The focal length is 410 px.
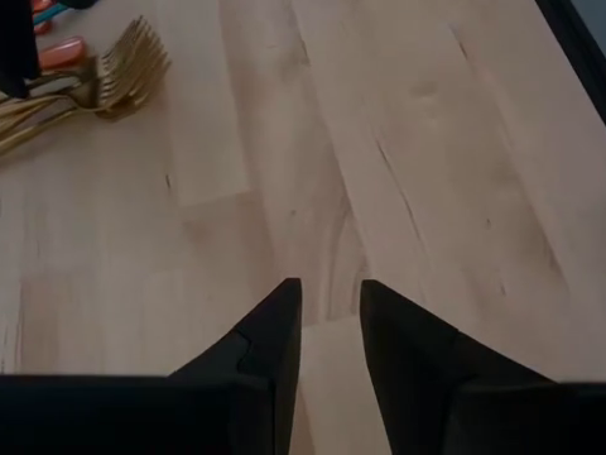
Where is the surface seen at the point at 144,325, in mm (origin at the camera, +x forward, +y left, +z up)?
(208, 81, -50)

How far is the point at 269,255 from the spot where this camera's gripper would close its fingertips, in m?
0.109

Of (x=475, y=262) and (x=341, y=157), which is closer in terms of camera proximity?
(x=475, y=262)

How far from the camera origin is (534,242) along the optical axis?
20.9 cm

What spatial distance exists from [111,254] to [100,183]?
45 mm

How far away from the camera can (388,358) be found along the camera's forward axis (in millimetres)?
84

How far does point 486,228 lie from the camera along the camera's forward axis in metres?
0.213

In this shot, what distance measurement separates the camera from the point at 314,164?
232 mm

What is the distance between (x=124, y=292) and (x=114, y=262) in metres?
0.019

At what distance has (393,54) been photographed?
0.832 feet

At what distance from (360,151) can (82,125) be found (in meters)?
0.171

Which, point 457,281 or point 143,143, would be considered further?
point 143,143

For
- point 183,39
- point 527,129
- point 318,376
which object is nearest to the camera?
point 318,376

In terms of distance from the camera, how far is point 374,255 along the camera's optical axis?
0.695 feet

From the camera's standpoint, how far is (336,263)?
0.694ft

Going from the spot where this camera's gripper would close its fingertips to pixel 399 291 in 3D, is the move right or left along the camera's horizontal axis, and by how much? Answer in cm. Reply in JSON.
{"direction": "right", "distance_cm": 3.9}

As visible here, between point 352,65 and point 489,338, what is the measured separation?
174 millimetres

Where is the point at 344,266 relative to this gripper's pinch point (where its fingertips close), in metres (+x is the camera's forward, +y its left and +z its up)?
(0.101, -0.012, 0.000)

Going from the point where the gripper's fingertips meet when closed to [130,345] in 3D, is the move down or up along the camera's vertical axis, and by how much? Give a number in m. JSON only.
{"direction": "down", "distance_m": 0.040}

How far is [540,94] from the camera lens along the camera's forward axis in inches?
9.34

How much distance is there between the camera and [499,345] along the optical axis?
7.60 inches

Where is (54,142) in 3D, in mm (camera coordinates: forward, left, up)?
(249, 153, 52)

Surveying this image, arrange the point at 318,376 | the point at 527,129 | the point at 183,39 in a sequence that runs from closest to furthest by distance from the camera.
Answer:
the point at 318,376
the point at 527,129
the point at 183,39

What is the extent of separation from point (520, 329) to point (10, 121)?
316 mm

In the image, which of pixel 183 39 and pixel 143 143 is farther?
pixel 183 39

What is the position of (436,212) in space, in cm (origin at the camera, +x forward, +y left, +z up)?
(21.7, -7.1, 0.8)

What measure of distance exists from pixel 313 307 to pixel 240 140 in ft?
0.348
